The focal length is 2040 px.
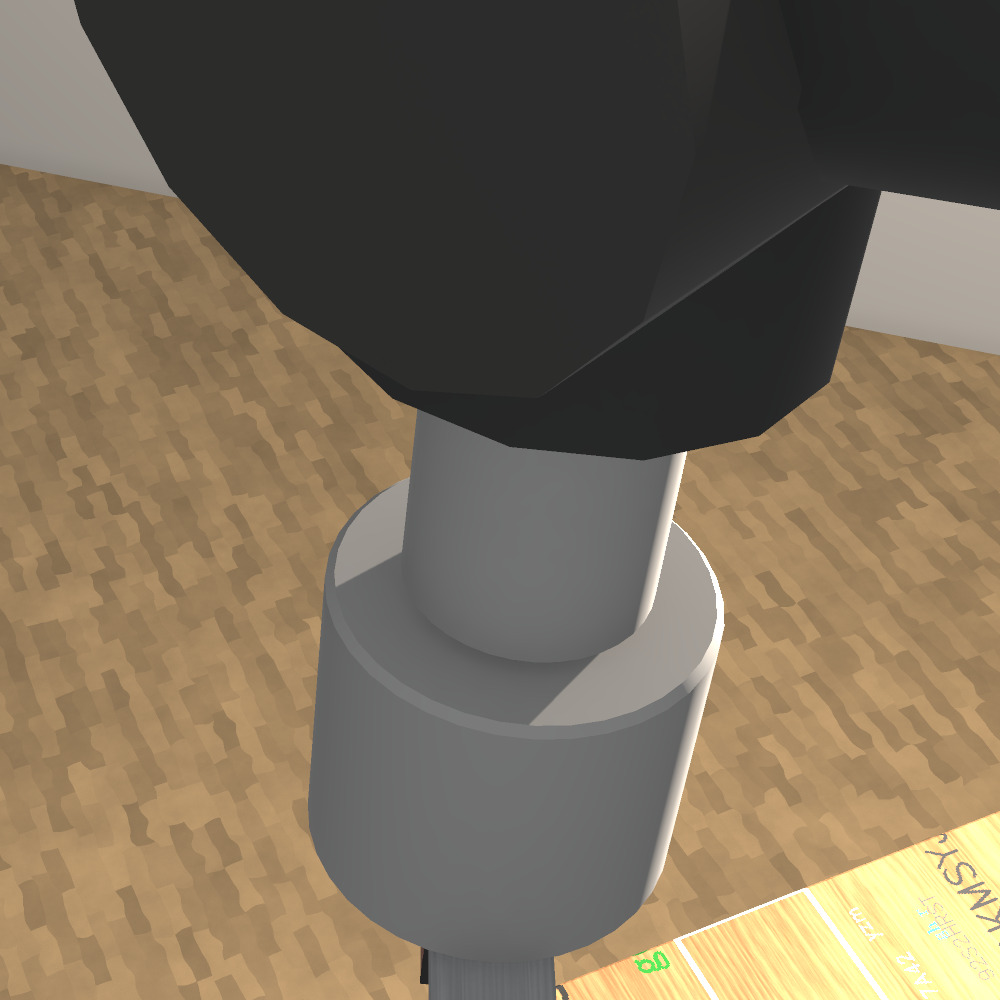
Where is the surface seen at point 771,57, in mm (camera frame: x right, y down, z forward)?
(27, -44, 202)

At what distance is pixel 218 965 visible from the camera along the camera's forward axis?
1.89m

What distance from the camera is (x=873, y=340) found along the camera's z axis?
102.95 inches

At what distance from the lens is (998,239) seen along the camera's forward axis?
2486mm

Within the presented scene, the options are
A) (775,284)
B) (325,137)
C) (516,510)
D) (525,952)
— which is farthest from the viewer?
(525,952)

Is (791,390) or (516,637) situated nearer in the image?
(791,390)

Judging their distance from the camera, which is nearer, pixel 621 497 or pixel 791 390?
pixel 791 390

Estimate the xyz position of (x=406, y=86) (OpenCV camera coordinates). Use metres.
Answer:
(-0.010, -0.045, 0.224)

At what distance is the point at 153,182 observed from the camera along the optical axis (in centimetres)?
287.3

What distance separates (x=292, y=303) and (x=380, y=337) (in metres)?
0.02

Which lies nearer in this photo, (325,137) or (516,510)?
(325,137)

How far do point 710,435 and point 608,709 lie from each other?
6.3 cm

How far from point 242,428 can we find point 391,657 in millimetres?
2185

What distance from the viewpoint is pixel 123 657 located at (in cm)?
219.2

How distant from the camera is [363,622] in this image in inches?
12.96

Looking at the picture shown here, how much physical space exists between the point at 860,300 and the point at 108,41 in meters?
2.41

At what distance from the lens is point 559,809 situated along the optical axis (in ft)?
1.08

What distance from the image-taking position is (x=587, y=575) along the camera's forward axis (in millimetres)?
312

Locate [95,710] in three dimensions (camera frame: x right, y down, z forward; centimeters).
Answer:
(-42.2, 22.0, 213.3)

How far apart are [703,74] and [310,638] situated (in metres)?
2.04

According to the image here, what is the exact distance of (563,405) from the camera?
0.27 m

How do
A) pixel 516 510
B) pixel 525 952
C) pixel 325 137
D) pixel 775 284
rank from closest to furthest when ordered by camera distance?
pixel 325 137
pixel 775 284
pixel 516 510
pixel 525 952

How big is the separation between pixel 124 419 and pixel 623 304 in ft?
7.66
